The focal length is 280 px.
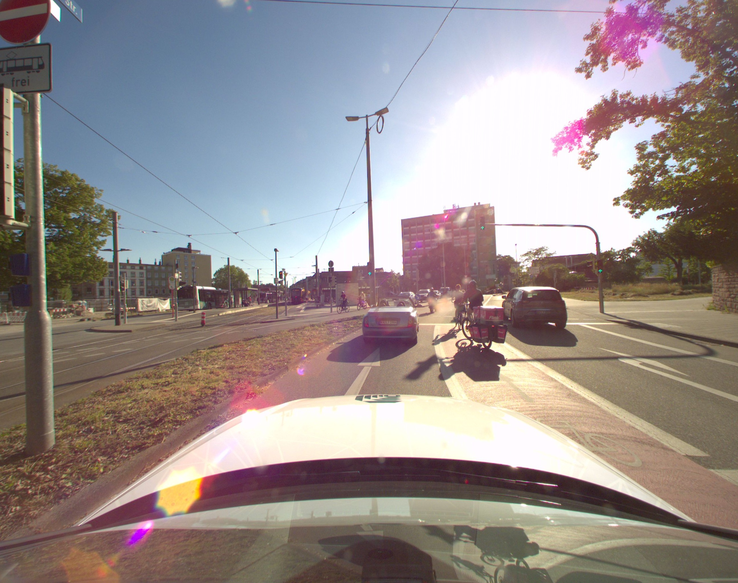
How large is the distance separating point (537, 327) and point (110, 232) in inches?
2433

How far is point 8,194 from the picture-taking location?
2286 mm

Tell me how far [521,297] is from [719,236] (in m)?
10.9

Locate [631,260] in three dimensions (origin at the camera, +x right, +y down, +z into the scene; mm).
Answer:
(68308, -7609, 73429)

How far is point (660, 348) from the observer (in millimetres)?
7073

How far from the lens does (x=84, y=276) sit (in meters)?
37.7

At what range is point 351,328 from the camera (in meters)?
10.9

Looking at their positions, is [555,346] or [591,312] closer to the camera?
[555,346]

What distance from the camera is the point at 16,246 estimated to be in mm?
35068

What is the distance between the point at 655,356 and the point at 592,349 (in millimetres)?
1097

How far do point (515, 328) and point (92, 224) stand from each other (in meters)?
60.1

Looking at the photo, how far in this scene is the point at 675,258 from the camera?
13933 mm

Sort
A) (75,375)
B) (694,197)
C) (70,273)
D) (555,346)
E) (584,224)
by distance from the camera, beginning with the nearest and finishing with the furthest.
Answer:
(75,375), (555,346), (694,197), (584,224), (70,273)

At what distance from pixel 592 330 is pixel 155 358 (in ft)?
46.4

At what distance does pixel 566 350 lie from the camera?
22.7 feet

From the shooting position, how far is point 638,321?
1158 cm

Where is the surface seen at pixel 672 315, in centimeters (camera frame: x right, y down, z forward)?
(1401, 120, 1299)

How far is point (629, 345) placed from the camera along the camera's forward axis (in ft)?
24.3

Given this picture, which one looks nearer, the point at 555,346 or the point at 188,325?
the point at 555,346

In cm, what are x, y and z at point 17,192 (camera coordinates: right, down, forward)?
(-295, -79, 228)

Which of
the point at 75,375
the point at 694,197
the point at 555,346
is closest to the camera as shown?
the point at 75,375

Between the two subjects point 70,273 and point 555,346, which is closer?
point 555,346

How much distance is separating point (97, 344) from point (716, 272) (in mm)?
29438
